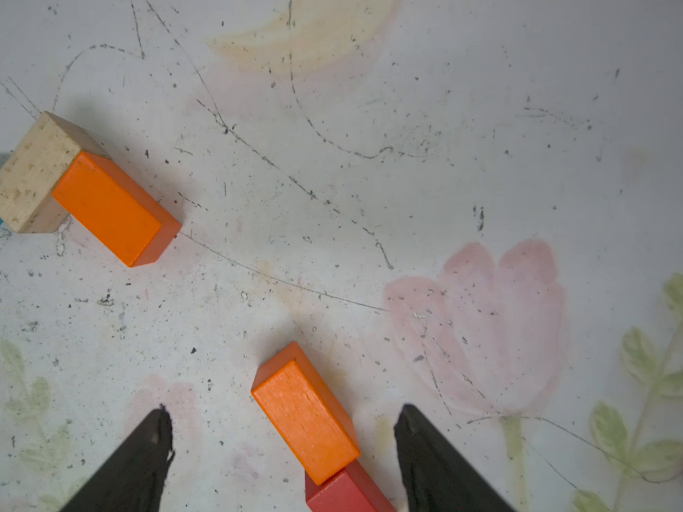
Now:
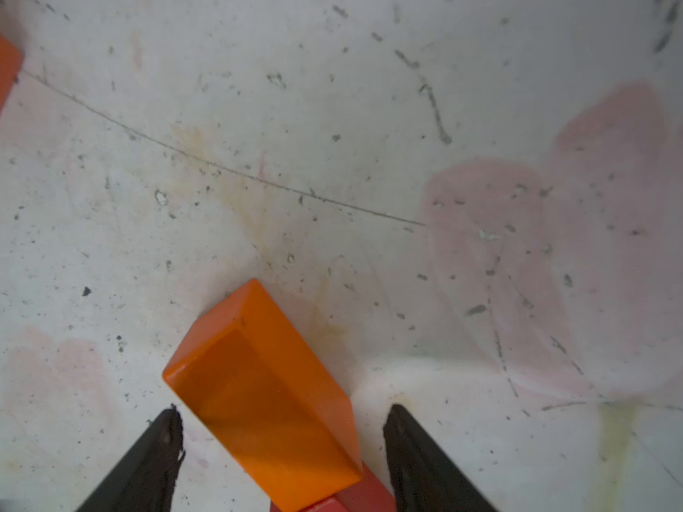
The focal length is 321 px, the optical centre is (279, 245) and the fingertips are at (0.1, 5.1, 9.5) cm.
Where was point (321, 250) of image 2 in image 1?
[331, 324]
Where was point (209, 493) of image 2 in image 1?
[257, 501]
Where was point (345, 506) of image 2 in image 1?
[352, 479]
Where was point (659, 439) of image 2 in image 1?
[539, 441]
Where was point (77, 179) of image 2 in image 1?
[198, 285]
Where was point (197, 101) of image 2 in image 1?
[267, 248]
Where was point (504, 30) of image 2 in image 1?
[411, 220]
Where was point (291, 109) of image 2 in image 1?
[314, 252]
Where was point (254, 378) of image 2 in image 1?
[301, 392]
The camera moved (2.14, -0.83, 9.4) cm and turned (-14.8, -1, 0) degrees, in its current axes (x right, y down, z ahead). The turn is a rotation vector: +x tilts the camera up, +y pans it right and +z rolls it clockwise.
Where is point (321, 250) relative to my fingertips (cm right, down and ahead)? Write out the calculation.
In image 1: (331, 324)
Lens distortion: small
With the camera's turn undone = (331, 324) rotated by (14.8, 1, 0) degrees = (335, 240)
Disparity in x = 335 - 321 = 14 px
Pixels from centre = 335 - 279 = 56 px
Depth = (focal length * move right - pixels from centre * move ahead) / disparity = (321 * 2.14 - 56 * 9.4) / 14 = (686.94 - 526.4) / 14 = 160.54 / 14 = 11.5 cm
Right of the camera = (x - centre x) * depth / focal length = (321 - 279) * 11.5 / 321 = 1.5 cm
Down from the camera = (y - centre y) * depth / focal length = (250 - 245) * 11.5 / 321 = 0.2 cm
Offset = (right, down, depth) - fingertips = (1.5, 0.2, 11.5) - (0.1, 5.1, 9.5) = (1.4, -4.9, 2.0) cm
Would the fingertips close on that exact spot? no
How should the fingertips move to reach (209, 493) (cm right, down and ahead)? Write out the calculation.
In image 1: (257, 501)
Lens distortion: small
With the camera's turn undone = (257, 501) rotated by (14.8, 1, 0) degrees = (265, 386)
Disparity in y = 386 - 493 = -107 px
Pixels from centre = 386 - 245 = 141 px
Depth = (focal length * move down - pixels from centre * move ahead) / disparity = (321 * (-0.83) - 141 * 9.4) / (-107) = (-266.43 - 1325.4) / (-107) = -1591.83 / (-107) = 14.9 cm
Right of the camera: about -3.3 cm
Down from the camera: about 10.7 cm
Offset = (right, down, depth) - fingertips = (-3.3, 10.7, 14.9) - (0.1, 5.1, 9.5) = (-3.4, 5.6, 5.4) cm
Would the fingertips close on that exact spot? no
